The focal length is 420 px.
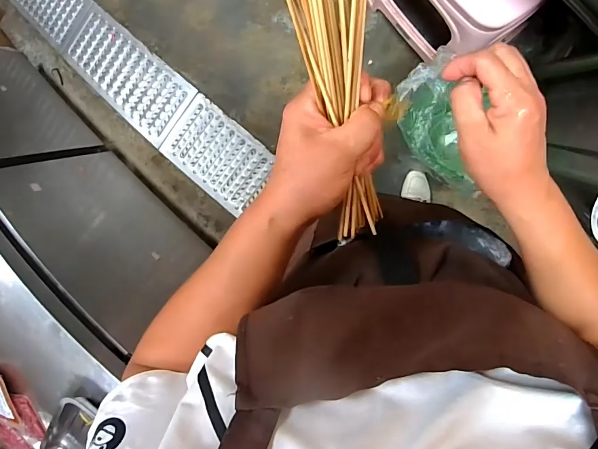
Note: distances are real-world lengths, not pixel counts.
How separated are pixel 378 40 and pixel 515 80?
3.497 ft

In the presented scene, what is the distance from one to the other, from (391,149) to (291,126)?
1.04 m

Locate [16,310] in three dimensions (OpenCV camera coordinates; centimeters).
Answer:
(-52.5, 18.0, 64.5)

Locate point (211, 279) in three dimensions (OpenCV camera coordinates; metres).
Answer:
(-0.067, 0.043, 0.318)

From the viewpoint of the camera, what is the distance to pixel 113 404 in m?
0.27

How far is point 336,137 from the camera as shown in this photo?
268 mm

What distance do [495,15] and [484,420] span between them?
2.578 ft

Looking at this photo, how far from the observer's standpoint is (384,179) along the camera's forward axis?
4.336ft

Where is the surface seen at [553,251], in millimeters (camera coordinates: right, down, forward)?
(190, 26, 274)

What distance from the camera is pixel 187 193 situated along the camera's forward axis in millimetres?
1390

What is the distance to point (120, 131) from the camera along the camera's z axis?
1.38 metres

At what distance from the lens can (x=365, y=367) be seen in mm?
217

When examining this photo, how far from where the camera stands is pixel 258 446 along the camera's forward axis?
7.79 inches

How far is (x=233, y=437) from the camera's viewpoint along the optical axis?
7.92 inches

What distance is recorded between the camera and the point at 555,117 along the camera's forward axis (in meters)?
0.77
